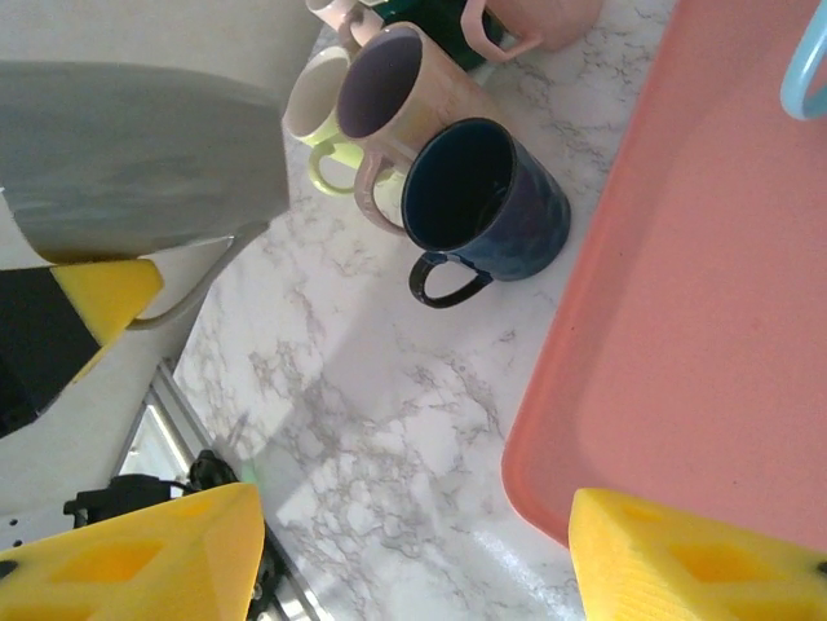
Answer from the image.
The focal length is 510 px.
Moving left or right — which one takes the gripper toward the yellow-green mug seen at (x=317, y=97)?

left

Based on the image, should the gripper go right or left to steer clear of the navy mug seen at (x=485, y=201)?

left

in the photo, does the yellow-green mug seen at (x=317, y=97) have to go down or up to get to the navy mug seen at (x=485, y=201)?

down

